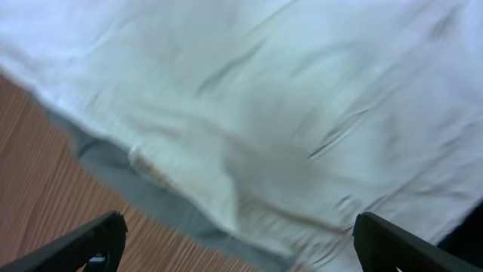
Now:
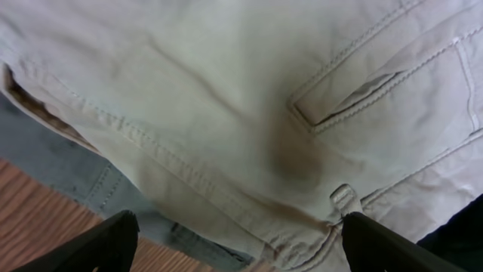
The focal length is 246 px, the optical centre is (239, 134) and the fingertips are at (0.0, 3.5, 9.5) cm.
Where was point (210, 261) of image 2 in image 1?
[260, 265]
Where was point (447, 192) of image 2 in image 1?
[444, 195]
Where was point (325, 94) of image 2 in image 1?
[309, 132]
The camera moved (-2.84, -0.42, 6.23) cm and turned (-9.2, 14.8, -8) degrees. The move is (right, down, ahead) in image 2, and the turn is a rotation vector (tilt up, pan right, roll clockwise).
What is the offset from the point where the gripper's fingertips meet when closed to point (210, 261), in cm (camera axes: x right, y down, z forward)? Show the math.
In image 1: (260, 265)
Lens distortion: small
With the camera's turn undone = (260, 265) rotated by (9.2, -14.8, 8) degrees = (182, 217)
Shift in y = 217 - 261 = -44 px
Pixels from centre = 217 - 134 = 83 px
Depth = (focal length * move down - pixels from centre * move ahead) / shift = (246 * (-0.42) - 83 * 6.23) / (-44) = (-103.32 - 517.09) / (-44) = -620.41 / (-44) = 14.1 cm
Right of the camera = (x - centre x) * depth / focal length = (210 - 239) * 14.1 / 246 = -1.7 cm
Down from the camera = (y - centre y) * depth / focal length = (261 - 134) * 14.1 / 246 = 7.3 cm
From the fingertips = (right, down, depth) - fingertips = (-1.7, 7.3, 14.1) - (0.0, 3.5, 9.5) = (-1.7, 3.8, 4.6) cm
Between the fingers? no
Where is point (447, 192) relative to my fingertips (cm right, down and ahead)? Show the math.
In image 1: (444, 195)
Lens distortion: small
With the camera's turn undone = (444, 195) rotated by (9.2, -14.8, 8) degrees = (344, 167)
Shift in x = 344 - 447 = -103 px
Pixels from centre = 344 - 239 = 105 px
Depth = (focal length * move right - pixels from centre * move ahead) / shift = (246 * (-2.84) - 105 * 6.23) / (-103) = (-698.64 - 654.15) / (-103) = -1352.79 / (-103) = 13.1 cm
Right of the camera ≈ 11.3 cm
Down from the camera ≈ 3.1 cm
From the fingertips = (right, down, depth) - fingertips = (11.3, 3.1, 13.1) - (0.0, 3.5, 9.5) = (11.3, -0.4, 3.6) cm
Between the fingers? no
